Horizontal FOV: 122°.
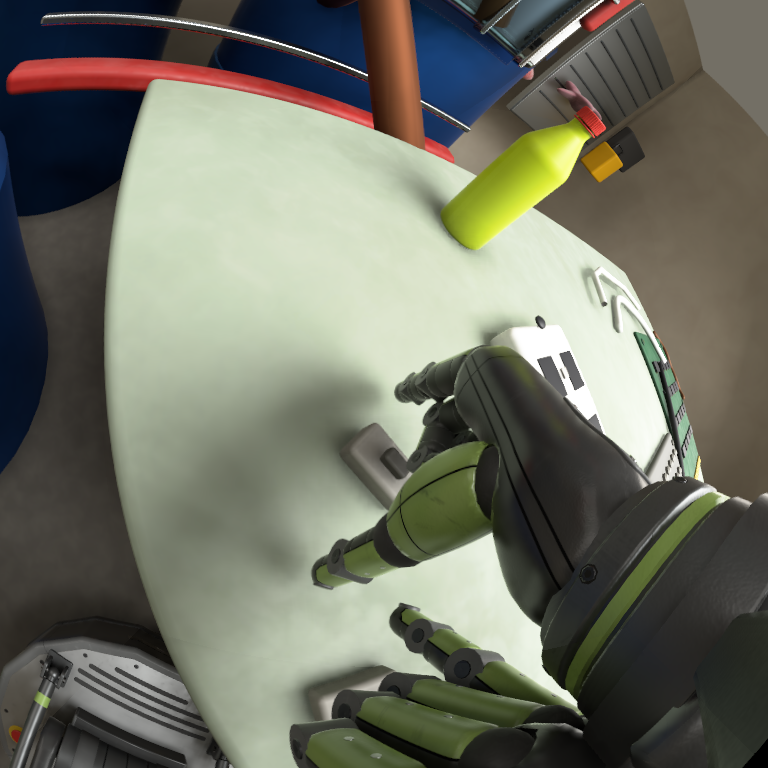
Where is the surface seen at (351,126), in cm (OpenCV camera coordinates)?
(-4.2, -33.3, 38.3)

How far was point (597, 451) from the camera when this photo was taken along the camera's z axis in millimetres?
74

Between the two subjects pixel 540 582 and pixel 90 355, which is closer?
pixel 540 582

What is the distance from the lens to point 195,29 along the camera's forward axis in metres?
0.307

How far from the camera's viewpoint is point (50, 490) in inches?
21.85

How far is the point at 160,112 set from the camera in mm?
219

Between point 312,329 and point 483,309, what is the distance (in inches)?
8.24

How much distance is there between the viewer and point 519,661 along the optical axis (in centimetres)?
22.0

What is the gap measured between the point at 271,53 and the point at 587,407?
3.239 ft

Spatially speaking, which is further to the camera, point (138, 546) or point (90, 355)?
point (90, 355)

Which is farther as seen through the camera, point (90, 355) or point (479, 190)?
point (90, 355)

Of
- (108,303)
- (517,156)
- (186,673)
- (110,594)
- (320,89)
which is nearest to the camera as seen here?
(186,673)

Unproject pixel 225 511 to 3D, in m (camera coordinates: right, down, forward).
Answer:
(-0.079, 0.063, 0.159)

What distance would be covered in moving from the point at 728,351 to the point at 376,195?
3.054 m

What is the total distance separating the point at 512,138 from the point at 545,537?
121.12 inches

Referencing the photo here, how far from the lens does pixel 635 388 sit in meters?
0.660

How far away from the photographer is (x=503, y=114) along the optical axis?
198.2 cm

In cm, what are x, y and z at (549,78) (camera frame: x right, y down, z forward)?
(92.3, -170.3, 134.4)

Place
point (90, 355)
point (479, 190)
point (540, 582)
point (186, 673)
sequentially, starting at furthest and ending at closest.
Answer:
point (90, 355), point (479, 190), point (186, 673), point (540, 582)

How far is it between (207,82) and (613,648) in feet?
2.561

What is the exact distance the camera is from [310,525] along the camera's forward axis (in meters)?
0.182

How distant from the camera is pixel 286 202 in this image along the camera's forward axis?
0.263 metres

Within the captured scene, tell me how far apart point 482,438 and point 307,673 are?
15.7 centimetres
